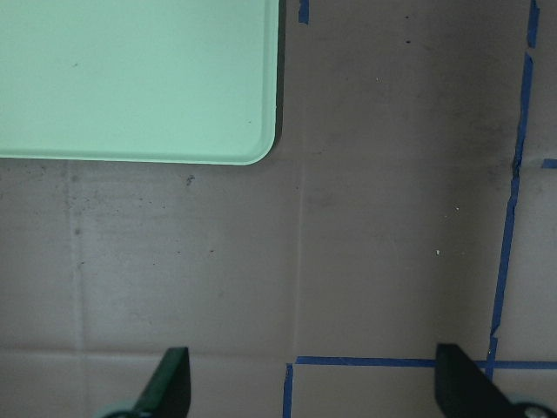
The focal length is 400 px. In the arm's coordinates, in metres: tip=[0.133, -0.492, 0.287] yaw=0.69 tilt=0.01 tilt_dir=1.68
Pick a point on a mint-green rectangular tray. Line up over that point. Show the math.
Mint-green rectangular tray: pixel (120, 80)
Where the gripper would land: (290, 233)
Gap right in the image ≈ -0.172 m
Gap up in the image ≈ 0.167 m
Image right, in the arm's axes = (cos(yaw), sin(yaw)) = (cos(0.69), sin(0.69)) = (0.771, 0.637)
Image up, in the arm's axes = (-sin(yaw), cos(yaw)) = (-0.637, 0.771)
Move = gap right × image right + gap up × image up = -0.172 × (0.771, 0.637) + 0.167 × (-0.637, 0.771) = (-0.239, 0.019) m
Goal = tip + move = (0.133, -0.492) + (-0.239, 0.019) = (-0.106, -0.473) m
Length of the move = √((-0.239)² + 0.019²) = 0.240 m
Lined up already (within 0.02 m)? 0.240 ≥ 0.02, so no
